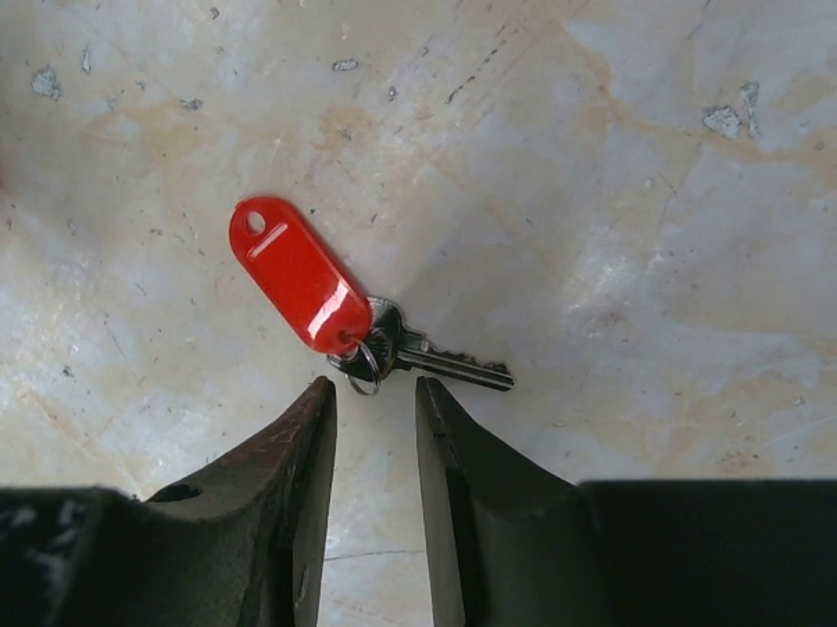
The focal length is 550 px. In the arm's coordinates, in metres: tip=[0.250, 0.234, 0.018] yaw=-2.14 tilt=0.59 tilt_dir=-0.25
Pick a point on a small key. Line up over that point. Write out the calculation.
Small key: at (397, 346)
Where the gripper would land: (382, 379)
Error right in the image: about 0.004 m
Error up in the image: about 0.011 m
Image right, in the arm's axes = (cos(yaw), sin(yaw)) = (cos(-2.14), sin(-2.14)) = (-0.539, -0.842)
Image up, in the arm's axes = (-sin(yaw), cos(yaw)) = (0.842, -0.539)
Move = error right * image right + error up * image up = 0.004 * (-0.539, -0.842) + 0.011 * (0.842, -0.539) = (0.007, -0.009) m
Target = tip + move = (0.250, 0.234) + (0.007, -0.009) = (0.257, 0.225) m
Distance to move = sqrt(0.007^2 + (-0.009)^2) = 0.011 m
Lined up already (within 0.02 m)? 0.011 < 0.02, so yes
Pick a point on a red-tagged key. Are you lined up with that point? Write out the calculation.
Red-tagged key: at (276, 246)
Where the gripper would land: (382, 379)
Error right in the image: about -0.030 m
Error up in the image: about 0.037 m
Image right, in the arm's axes = (cos(yaw), sin(yaw)) = (cos(-2.14), sin(-2.14)) = (-0.539, -0.842)
Image up, in the arm's axes = (-sin(yaw), cos(yaw)) = (0.842, -0.539)
Move = error right * image right + error up * image up = -0.030 * (-0.539, -0.842) + 0.037 * (0.842, -0.539) = (0.047, 0.005) m
Target = tip + move = (0.250, 0.234) + (0.047, 0.005) = (0.297, 0.239) m
Distance to move = sqrt(0.047^2 + 0.005^2) = 0.047 m
Lined up (within 0.02 m)? 0.047 >= 0.02, so no
